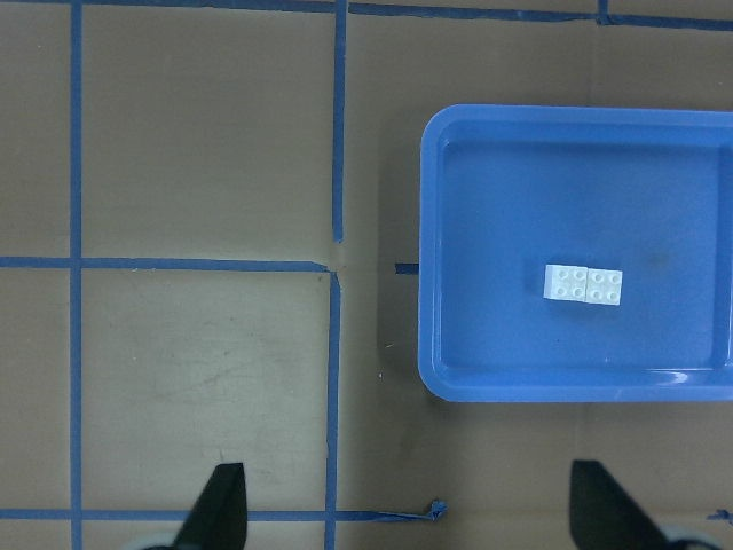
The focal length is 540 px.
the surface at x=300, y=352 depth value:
0.503 meters
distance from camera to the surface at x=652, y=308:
0.514 meters
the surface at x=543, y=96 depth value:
0.485 meters
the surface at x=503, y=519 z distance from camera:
0.522 meters
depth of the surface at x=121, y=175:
0.479 meters
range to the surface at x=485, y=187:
0.492 meters
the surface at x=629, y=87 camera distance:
0.486 meters
